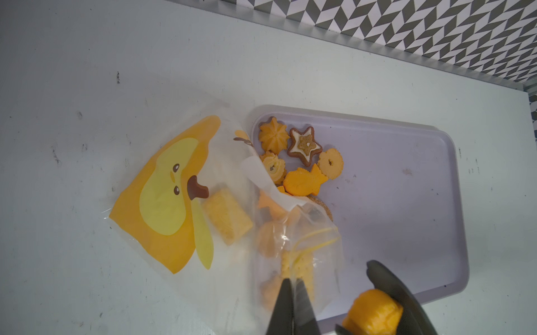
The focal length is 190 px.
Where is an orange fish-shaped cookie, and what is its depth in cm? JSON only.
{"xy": [303, 182], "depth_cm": 25.1}
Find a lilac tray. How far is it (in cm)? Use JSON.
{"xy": [392, 199], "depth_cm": 31.8}
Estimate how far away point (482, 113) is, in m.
0.445
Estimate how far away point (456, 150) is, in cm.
39.4
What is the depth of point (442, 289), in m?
0.327
